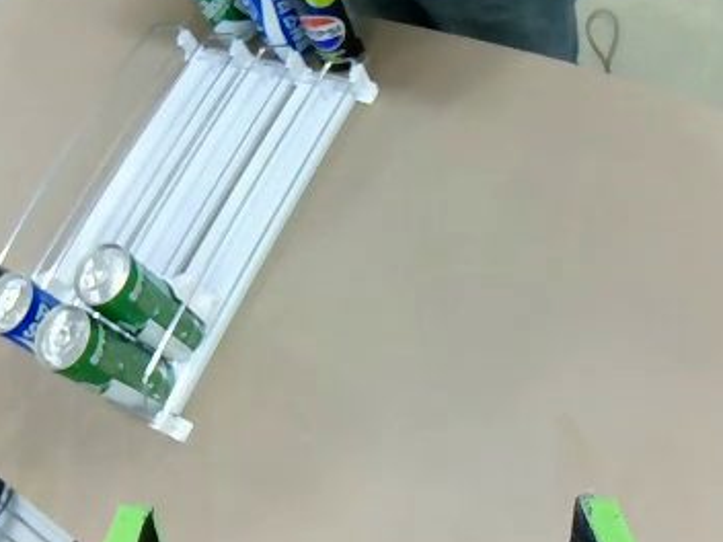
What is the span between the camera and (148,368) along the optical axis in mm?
582

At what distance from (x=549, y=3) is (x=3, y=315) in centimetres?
65.7

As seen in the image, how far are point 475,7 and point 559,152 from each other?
0.835 ft

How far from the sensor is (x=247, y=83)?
2.490 ft

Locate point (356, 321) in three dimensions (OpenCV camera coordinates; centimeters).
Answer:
(-0.4, 4.2, 61.7)

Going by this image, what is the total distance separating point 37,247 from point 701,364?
26.04 inches

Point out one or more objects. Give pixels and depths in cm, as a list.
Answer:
- rack (167, 165): 74.2 cm

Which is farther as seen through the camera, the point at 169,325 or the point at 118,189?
the point at 118,189

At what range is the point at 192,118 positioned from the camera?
2.497ft

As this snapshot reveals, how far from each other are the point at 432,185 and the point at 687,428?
0.980 ft

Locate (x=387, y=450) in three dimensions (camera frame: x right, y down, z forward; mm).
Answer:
(20, 139, 565)

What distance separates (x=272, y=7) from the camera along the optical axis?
691 millimetres

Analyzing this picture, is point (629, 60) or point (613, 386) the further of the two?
point (629, 60)

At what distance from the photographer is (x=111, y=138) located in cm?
79.2

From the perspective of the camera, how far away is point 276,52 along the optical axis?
2.501ft

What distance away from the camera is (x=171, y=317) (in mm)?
592

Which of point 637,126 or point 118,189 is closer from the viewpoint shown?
point 637,126

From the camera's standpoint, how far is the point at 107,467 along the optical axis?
0.63 metres
